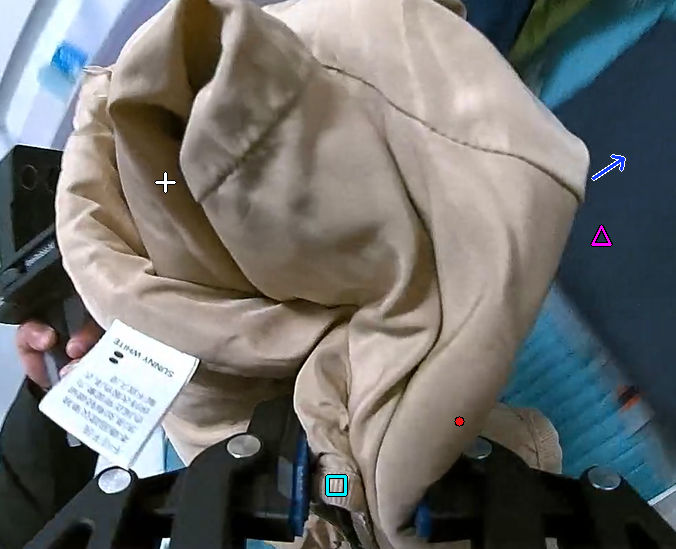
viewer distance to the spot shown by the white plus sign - 4 in.
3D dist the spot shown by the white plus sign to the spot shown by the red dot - 4 in.
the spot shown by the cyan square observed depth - 3 in.
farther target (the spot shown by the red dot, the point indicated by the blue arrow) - The point indicated by the blue arrow.
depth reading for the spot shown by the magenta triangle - 11 in.
